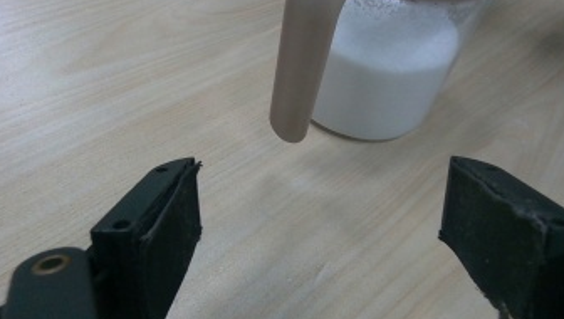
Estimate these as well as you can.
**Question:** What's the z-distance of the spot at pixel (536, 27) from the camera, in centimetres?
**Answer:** 27 centimetres

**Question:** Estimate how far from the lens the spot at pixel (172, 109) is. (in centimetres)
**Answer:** 18 centimetres

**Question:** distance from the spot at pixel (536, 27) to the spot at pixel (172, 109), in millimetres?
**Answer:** 274 millimetres

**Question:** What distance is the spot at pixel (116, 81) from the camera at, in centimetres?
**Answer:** 19 centimetres

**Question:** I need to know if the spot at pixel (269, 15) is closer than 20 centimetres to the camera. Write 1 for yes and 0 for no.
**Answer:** 0

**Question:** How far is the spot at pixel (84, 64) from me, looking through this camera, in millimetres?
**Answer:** 199 millimetres

